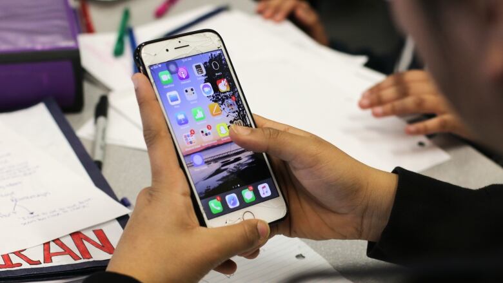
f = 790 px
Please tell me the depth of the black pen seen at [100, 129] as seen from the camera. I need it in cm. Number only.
104.8
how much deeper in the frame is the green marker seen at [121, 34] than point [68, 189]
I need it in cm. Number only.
28.4
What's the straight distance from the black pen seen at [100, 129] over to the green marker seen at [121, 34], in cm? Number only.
23.3
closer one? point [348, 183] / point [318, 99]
point [348, 183]
